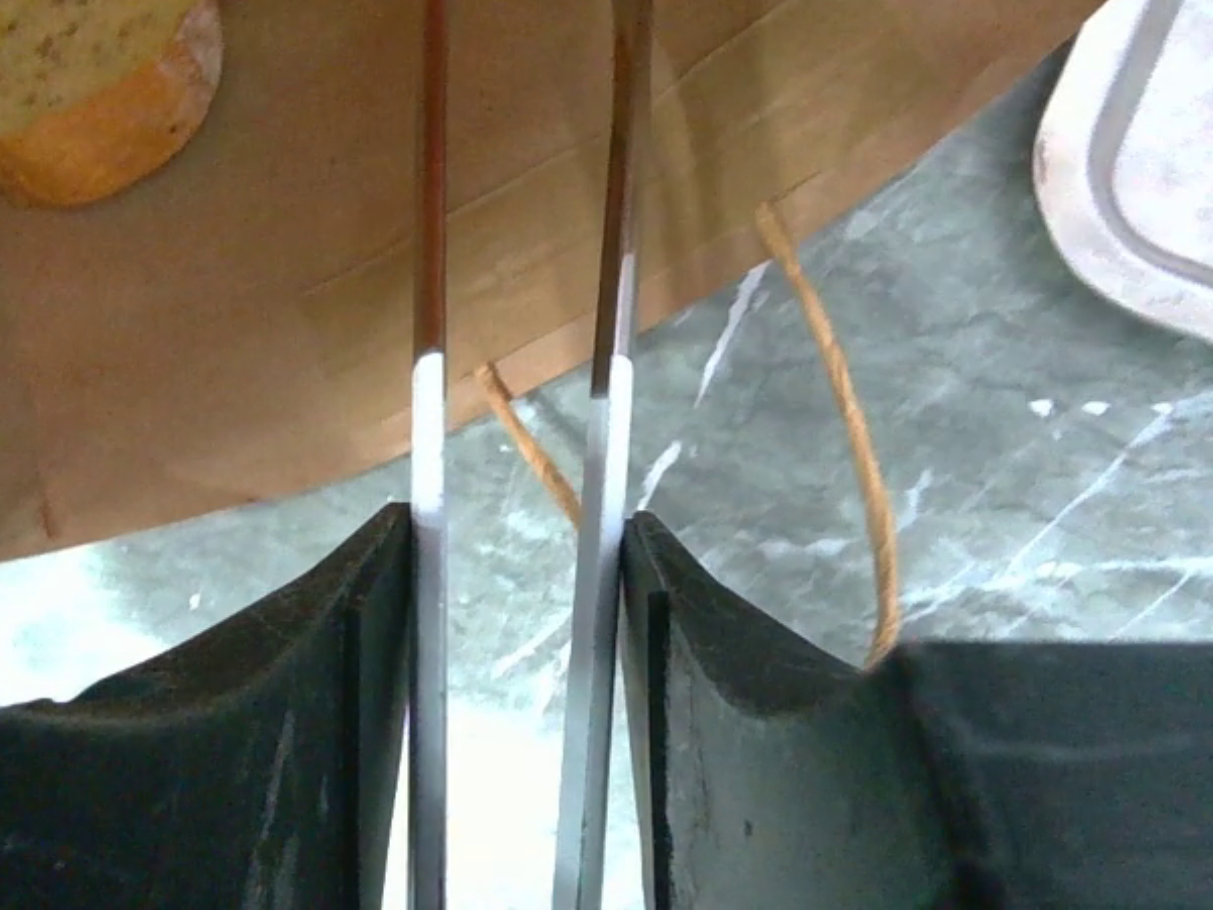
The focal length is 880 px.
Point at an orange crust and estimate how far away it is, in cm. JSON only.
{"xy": [97, 144], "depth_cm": 21.8}
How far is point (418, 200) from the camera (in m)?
0.22
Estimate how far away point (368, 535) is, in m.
0.13
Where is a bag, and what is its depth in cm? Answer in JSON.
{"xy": [67, 376], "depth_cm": 22.6}
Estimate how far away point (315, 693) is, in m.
0.09
